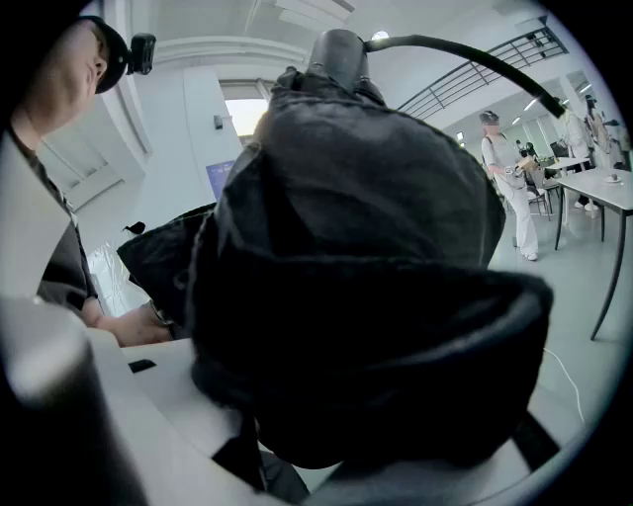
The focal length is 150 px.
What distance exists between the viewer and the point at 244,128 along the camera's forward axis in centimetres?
150.3

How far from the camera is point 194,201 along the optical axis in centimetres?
110.0

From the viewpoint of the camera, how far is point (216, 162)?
121.8 centimetres

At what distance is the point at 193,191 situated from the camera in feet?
3.604

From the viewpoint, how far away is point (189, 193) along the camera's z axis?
3.541ft

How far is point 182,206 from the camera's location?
3.429ft

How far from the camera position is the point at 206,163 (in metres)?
1.164

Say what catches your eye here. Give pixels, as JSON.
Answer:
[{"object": "folded umbrella", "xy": [347, 296]}]

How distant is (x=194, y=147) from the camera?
1.105 metres
